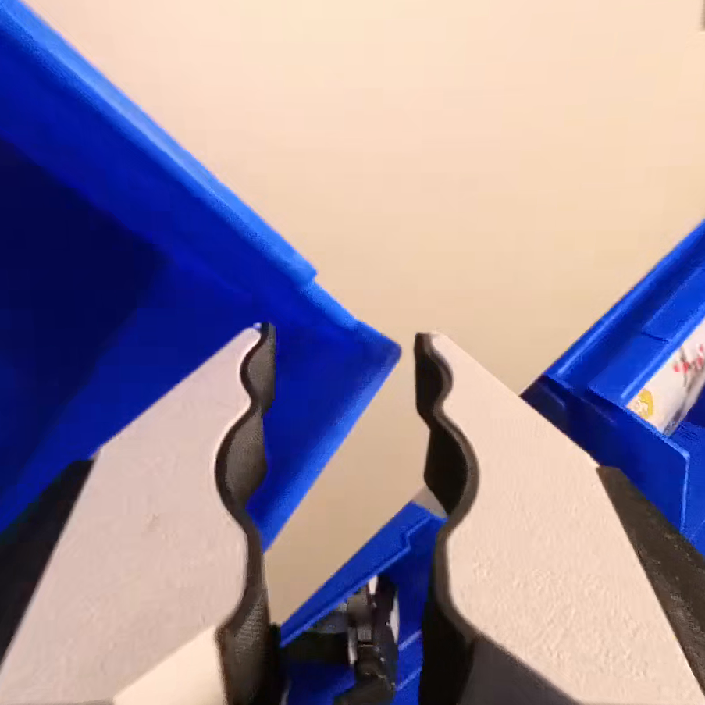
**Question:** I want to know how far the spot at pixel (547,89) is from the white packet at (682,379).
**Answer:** about 13.7 inches

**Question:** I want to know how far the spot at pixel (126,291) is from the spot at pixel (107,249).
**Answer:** about 0.6 inches

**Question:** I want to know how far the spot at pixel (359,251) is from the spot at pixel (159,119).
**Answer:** about 3.8 inches

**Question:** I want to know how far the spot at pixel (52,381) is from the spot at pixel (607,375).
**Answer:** about 14.2 inches

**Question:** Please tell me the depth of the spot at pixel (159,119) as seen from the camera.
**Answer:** about 8.0 inches

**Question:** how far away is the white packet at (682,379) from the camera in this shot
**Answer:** about 21.5 inches

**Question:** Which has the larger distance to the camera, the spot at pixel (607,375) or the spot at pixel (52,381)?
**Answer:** the spot at pixel (607,375)

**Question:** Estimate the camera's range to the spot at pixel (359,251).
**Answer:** about 10.6 inches

